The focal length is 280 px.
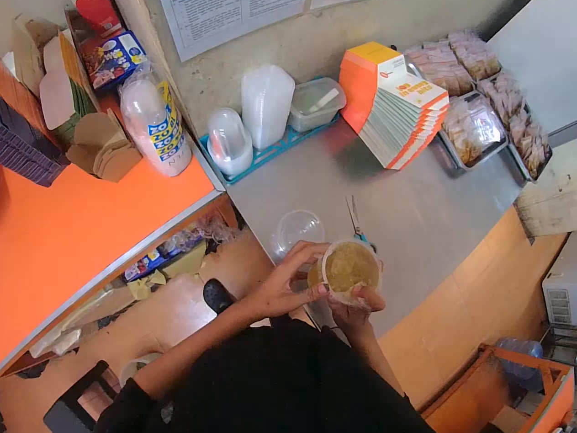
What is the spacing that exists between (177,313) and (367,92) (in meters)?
1.25

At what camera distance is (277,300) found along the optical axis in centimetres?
36.9

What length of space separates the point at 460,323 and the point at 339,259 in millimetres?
1569

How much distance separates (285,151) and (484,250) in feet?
5.21

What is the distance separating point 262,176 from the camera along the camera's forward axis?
0.67 m

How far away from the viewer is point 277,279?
38.2 centimetres

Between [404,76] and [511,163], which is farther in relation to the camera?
[511,163]

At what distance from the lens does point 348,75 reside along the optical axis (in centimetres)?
55.8

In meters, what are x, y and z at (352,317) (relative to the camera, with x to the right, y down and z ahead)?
(0.094, 0.148, 0.387)

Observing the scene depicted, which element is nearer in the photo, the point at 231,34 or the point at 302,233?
the point at 231,34

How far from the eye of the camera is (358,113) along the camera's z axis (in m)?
0.64

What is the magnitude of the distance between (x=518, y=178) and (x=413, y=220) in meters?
0.58

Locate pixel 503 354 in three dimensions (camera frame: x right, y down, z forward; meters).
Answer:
(1.433, 0.876, 1.279)

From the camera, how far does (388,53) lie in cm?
52.7

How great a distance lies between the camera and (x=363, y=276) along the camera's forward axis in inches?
14.31

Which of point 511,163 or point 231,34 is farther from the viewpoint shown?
point 511,163

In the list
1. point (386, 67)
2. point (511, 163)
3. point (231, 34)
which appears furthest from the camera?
point (511, 163)

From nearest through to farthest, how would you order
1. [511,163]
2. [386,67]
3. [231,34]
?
[231,34] → [386,67] → [511,163]

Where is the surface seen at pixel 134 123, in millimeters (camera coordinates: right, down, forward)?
(-261, -163, 411)

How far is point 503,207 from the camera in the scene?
0.71m

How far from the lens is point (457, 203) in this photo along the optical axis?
675mm

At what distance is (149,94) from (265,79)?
7.74 inches

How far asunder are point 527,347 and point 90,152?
242.0 cm
